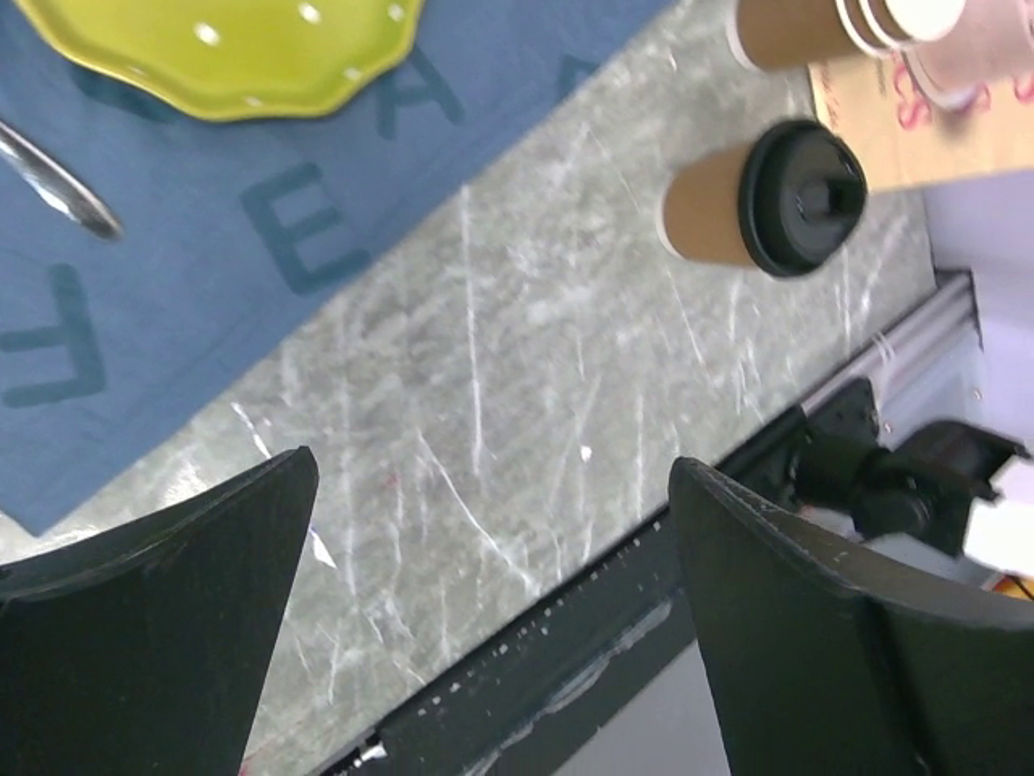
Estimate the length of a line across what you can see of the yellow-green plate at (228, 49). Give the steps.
Actual size ≈ 13.6 cm
Edge pixels: (70, 60), (401, 60)
Size in the image = 401 − 70 = 331 px
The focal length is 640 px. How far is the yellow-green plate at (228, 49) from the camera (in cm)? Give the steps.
Distance = focal length × actual size / size in the image = 640 × 13.6 / 331 = 26.3 cm
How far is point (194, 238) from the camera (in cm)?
28.9
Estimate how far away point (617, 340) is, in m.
0.425
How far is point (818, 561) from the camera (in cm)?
8.4
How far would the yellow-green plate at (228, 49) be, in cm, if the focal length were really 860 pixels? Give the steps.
Distance = focal length × actual size / size in the image = 860 × 13.6 / 331 = 35.3 cm
